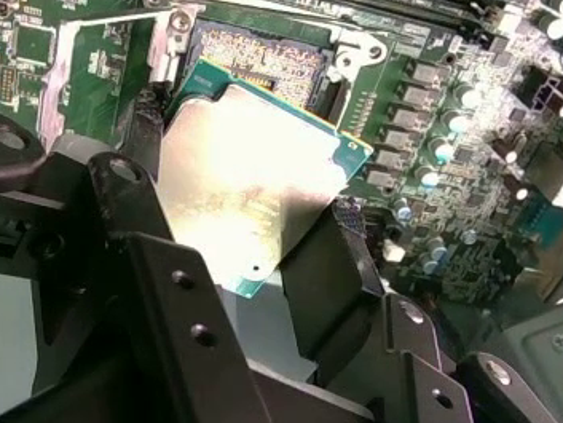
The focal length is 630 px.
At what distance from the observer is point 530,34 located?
278 mm

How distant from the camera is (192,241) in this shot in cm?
15.0

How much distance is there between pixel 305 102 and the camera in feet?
0.917

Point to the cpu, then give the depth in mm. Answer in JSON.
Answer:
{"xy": [251, 179], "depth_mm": 145}

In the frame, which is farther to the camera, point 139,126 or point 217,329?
point 139,126

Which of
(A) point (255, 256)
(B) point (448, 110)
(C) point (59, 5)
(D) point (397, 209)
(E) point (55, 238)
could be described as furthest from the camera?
(D) point (397, 209)

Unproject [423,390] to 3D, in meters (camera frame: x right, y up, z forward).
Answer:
(0.021, -0.026, 0.097)

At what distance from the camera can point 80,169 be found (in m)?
0.115

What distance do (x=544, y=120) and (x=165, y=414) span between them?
0.273 m

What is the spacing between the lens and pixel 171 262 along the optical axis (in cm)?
9.0

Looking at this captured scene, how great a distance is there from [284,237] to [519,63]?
0.178m

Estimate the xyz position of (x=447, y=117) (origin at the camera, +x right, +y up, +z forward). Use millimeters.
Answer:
(72, 42, 292)

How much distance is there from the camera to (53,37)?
0.251 metres

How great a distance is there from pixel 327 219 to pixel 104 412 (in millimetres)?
88

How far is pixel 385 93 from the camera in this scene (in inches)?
11.19

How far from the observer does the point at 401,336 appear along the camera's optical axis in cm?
11.5

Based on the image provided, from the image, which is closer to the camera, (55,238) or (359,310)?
(55,238)

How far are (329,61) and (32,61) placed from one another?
125 millimetres
